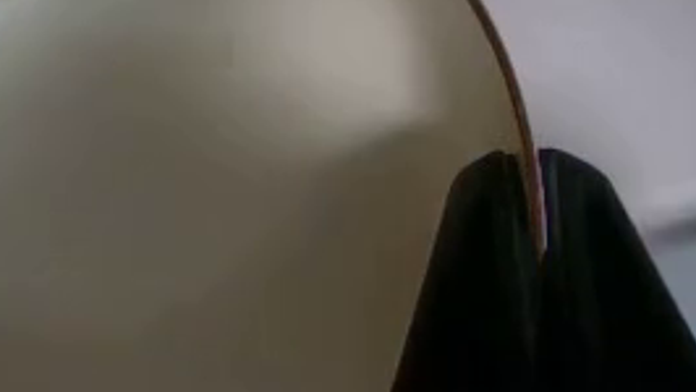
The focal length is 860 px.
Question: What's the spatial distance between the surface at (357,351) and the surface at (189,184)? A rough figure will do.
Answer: 2 inches

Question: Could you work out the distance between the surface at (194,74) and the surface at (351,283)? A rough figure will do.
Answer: 2 inches

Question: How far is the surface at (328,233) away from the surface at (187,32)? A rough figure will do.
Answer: 2 inches

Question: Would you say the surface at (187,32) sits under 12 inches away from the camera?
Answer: yes

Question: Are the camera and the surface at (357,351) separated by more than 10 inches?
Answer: no

